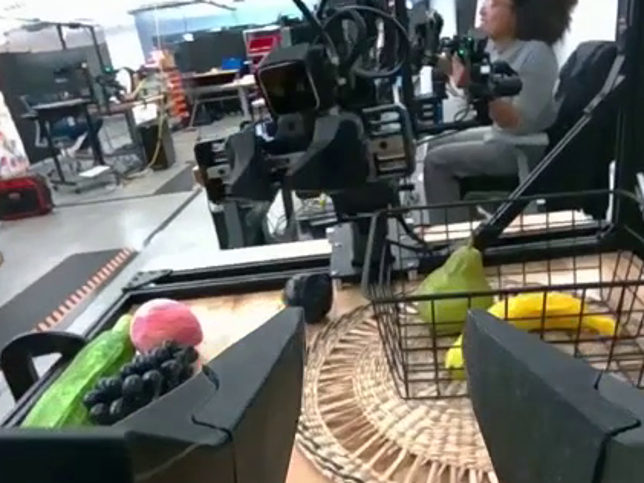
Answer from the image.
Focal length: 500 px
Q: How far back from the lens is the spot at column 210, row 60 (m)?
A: 5.216 m.
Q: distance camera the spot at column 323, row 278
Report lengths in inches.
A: 24.5 in.
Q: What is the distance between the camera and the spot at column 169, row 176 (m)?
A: 5.351 m.
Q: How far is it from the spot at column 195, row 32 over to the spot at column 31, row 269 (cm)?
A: 297.1 cm.
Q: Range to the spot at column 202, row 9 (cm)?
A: 509.1 cm.
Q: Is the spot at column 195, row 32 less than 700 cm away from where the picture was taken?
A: Yes.
